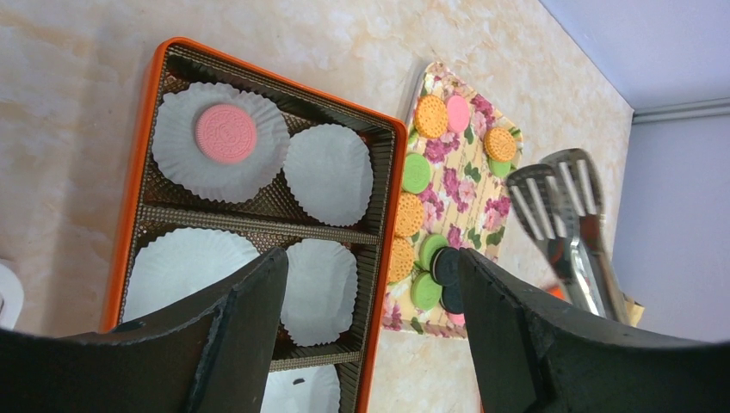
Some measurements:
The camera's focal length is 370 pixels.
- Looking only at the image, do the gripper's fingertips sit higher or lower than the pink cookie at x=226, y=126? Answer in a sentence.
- The gripper's fingertips are lower in the image.
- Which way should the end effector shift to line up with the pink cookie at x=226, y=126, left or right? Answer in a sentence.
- Measured against the claw, the pink cookie at x=226, y=126 lies left.
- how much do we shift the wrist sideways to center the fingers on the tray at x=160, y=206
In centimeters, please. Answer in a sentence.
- For the fingers to line up with the tray at x=160, y=206, the hand should shift 13.0 centimetres to the left.
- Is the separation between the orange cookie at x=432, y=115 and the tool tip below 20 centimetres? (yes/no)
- No.
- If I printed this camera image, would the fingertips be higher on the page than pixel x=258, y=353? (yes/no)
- Yes.
